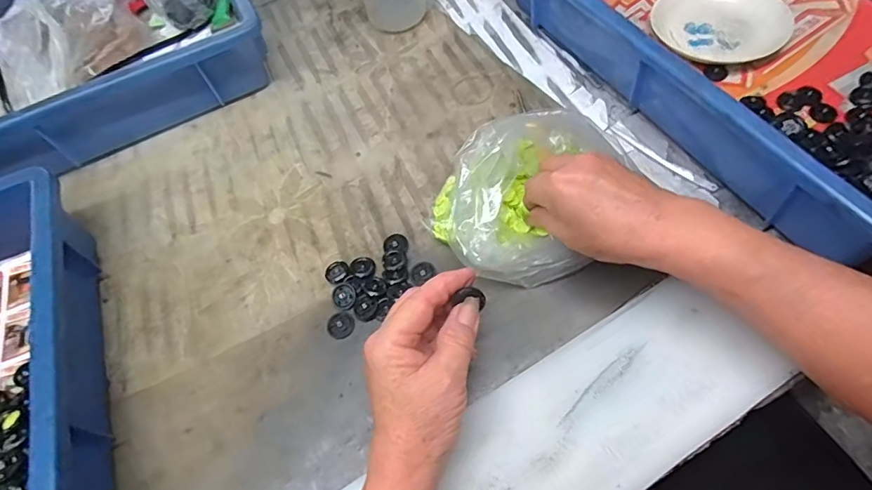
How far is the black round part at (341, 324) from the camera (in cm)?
36.6
